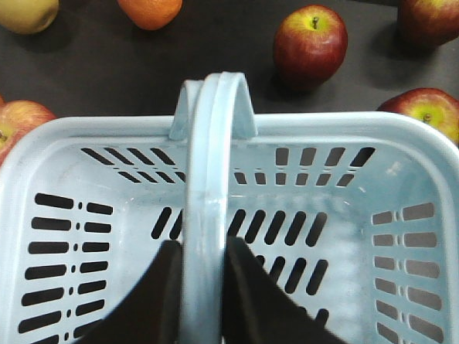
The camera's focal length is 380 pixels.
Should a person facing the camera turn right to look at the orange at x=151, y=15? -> yes
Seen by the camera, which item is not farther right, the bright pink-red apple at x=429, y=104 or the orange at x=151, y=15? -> the orange
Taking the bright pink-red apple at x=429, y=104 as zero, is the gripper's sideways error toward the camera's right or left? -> left
